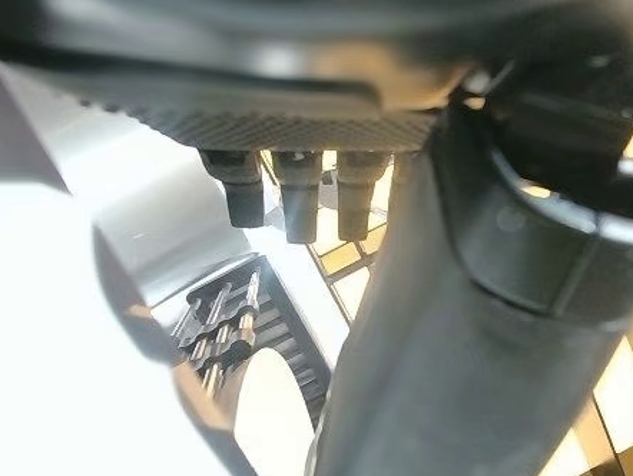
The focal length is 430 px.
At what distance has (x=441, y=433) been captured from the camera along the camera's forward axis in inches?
2.35

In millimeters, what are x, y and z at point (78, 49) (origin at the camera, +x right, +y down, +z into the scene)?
(-28, -22, 57)

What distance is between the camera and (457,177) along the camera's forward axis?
0.052m

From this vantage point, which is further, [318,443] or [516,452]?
[318,443]

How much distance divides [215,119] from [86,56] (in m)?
0.019

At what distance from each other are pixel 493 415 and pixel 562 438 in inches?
0.50

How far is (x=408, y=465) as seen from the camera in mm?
64

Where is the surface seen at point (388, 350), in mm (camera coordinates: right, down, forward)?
(10, 16, 61)

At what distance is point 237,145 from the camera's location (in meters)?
0.086

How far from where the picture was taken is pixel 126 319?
6.5cm

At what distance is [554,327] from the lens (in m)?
0.049

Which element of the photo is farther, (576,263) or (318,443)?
(318,443)

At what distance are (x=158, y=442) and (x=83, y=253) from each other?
0.092ft

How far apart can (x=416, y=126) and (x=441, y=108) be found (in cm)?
1.2

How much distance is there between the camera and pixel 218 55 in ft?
0.181

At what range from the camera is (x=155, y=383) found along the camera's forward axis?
0.065 m

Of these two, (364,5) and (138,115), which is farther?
(138,115)

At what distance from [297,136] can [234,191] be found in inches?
2.40

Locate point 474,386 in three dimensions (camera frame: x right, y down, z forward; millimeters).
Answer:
(21, 20, 55)

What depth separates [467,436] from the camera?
0.192 feet

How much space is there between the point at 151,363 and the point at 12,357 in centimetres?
2.3
